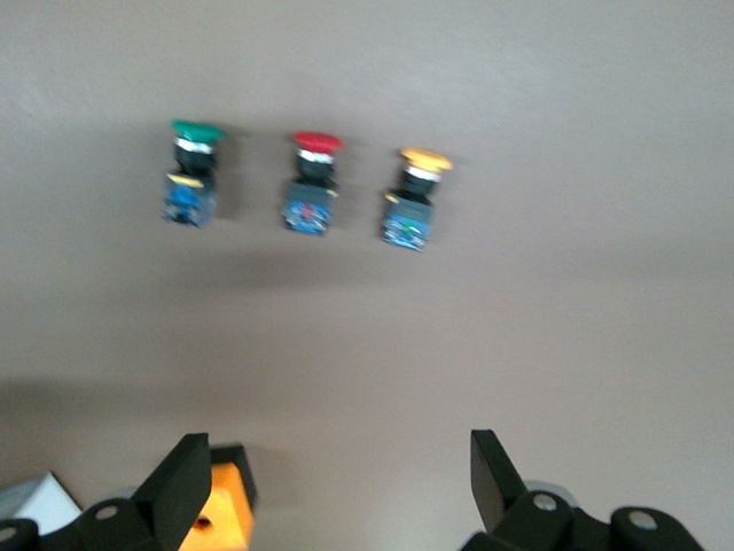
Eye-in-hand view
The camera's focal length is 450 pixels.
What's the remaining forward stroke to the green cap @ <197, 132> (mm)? ~190 millimeters
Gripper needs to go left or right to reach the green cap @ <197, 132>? left
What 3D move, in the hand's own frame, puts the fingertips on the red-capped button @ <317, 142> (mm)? 27 millimeters left, 141 millimeters up, 192 millimeters forward
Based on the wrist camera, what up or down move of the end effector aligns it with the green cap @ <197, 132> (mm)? 148 millimeters up
